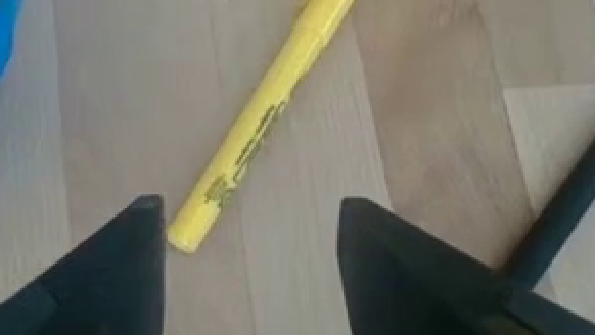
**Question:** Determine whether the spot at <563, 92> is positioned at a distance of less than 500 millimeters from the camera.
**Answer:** yep

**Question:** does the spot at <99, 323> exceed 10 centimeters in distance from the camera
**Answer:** nope

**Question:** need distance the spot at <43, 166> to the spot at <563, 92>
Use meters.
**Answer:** 0.168 meters

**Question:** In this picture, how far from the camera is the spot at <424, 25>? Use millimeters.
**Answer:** 222 millimeters

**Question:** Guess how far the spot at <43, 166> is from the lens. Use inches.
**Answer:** 6.6 inches

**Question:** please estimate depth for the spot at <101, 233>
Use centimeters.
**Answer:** 9.1 centimeters

